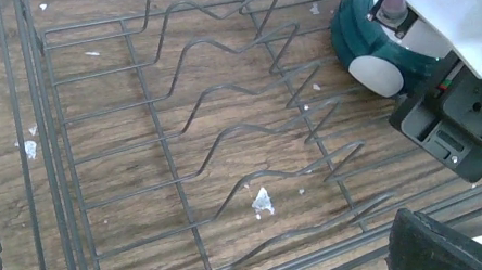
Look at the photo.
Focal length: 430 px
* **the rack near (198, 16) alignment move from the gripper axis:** right 5mm; down 30mm
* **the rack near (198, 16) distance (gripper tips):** 288mm
